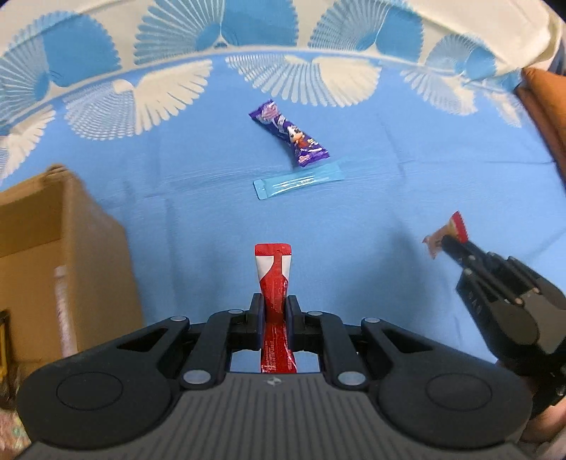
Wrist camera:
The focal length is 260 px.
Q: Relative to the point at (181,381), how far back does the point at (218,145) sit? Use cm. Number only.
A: 25.7
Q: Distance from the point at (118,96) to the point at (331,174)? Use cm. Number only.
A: 35.7
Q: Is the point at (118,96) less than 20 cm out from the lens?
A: no
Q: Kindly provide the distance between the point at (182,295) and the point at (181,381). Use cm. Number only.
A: 21.0
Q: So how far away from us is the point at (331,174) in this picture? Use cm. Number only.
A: 31.6
